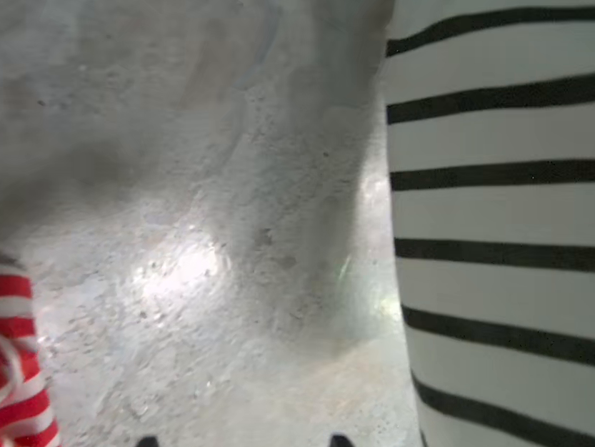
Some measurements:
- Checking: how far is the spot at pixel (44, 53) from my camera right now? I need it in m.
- 0.104 m or so.
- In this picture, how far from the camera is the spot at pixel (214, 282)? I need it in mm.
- I'd estimate 150 mm.
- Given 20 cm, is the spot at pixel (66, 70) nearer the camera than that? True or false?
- True.
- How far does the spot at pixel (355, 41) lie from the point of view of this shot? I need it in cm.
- Close to 14.4 cm.
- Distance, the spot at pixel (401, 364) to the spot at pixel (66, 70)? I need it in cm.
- roughly 16.6 cm
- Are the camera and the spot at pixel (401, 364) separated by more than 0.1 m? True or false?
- True.
